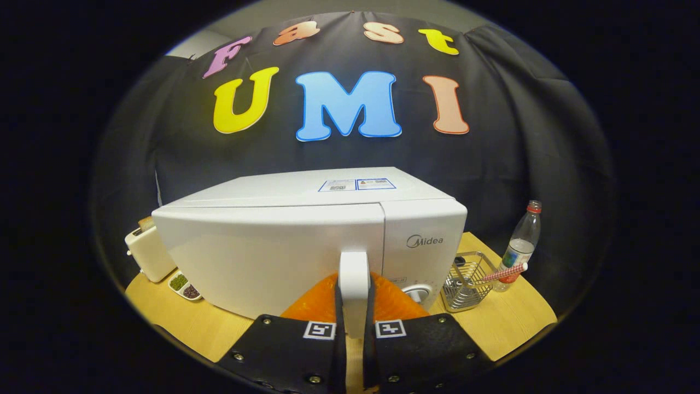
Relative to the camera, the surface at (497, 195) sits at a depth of 19.9 inches.
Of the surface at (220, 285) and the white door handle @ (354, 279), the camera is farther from the surface at (220, 285).
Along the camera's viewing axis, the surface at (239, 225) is 4.7 inches out.
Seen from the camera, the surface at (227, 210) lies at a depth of 5.1 inches.
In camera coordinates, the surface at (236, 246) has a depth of 5.0 inches.
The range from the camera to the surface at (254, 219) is 4.7 inches.
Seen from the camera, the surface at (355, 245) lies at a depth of 4.9 inches.
